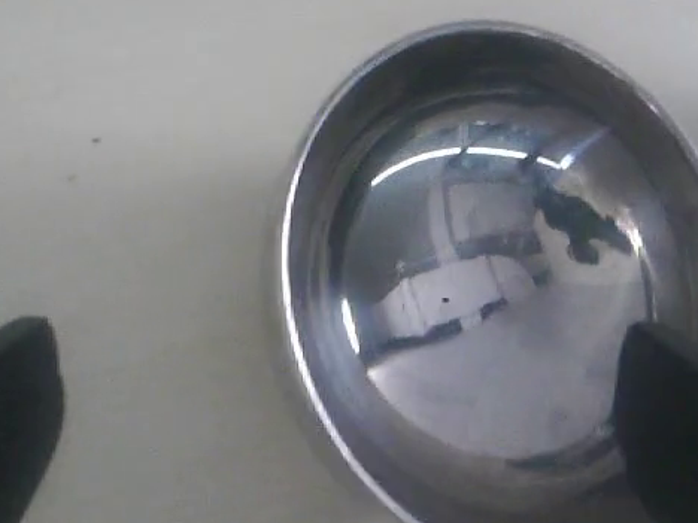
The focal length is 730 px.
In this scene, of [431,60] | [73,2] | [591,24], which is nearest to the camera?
[431,60]

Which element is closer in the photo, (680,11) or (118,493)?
(118,493)

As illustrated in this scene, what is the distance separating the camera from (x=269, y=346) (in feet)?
0.757

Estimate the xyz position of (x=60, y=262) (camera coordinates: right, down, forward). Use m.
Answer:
(-0.084, 0.000, 0.217)

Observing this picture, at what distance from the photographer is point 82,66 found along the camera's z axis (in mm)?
232

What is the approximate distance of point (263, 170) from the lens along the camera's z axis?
0.798 feet

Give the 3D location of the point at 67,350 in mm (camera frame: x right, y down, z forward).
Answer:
(-42, 13, 112)

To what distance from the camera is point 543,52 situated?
0.207 m

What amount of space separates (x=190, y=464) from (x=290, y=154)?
10.2cm

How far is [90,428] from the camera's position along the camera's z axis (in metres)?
0.210

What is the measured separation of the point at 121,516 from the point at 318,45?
0.164 m

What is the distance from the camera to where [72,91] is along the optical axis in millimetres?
229

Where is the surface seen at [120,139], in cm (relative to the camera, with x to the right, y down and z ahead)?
(-7.2, -3.9, 23.1)

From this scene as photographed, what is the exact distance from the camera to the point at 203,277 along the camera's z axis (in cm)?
22.9

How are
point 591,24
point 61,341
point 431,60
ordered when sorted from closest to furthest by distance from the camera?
point 61,341
point 431,60
point 591,24

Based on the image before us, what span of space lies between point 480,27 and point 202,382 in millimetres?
130

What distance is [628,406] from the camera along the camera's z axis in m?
0.120

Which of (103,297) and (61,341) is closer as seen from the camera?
(61,341)

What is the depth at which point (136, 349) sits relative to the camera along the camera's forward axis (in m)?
0.218

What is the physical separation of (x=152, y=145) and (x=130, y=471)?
0.098 metres

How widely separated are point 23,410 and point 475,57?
154 millimetres

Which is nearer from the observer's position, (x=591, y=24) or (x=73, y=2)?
(x=73, y=2)

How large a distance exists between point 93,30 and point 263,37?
2.20 inches
